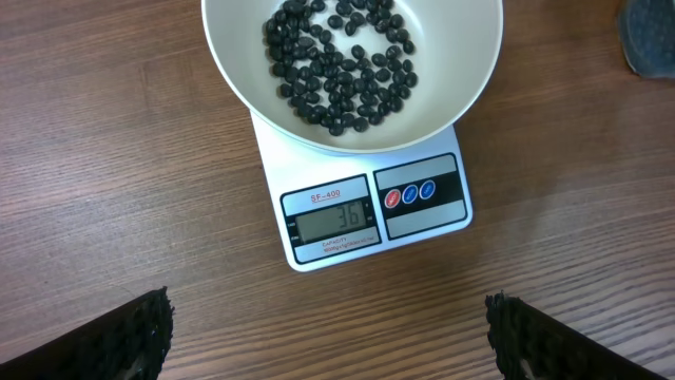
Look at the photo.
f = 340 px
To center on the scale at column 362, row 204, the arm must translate right.
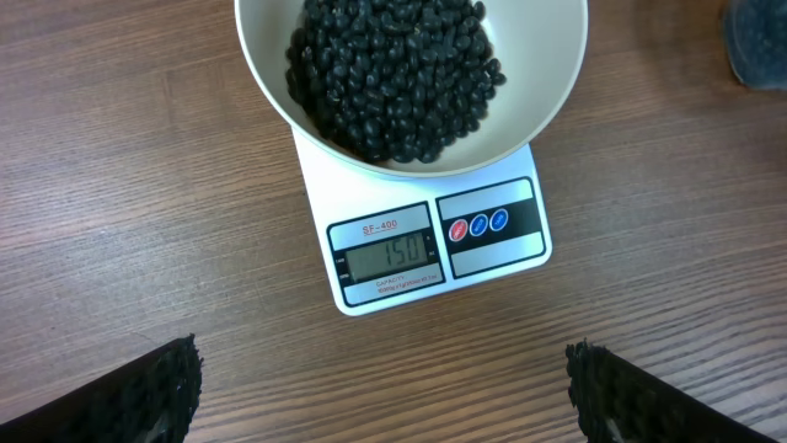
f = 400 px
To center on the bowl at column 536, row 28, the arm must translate right.
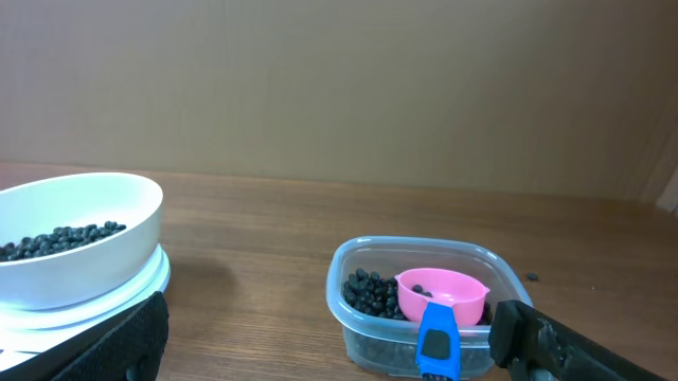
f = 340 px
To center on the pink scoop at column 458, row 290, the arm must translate right.
